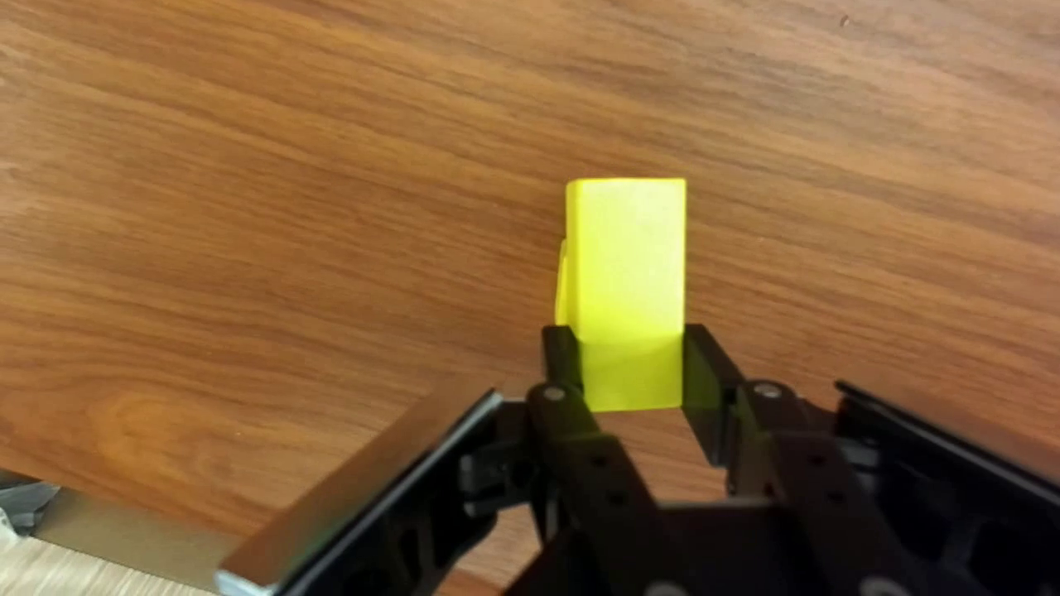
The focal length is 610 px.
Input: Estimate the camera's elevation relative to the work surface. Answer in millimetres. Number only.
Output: 199
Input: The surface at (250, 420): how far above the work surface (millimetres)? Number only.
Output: 0
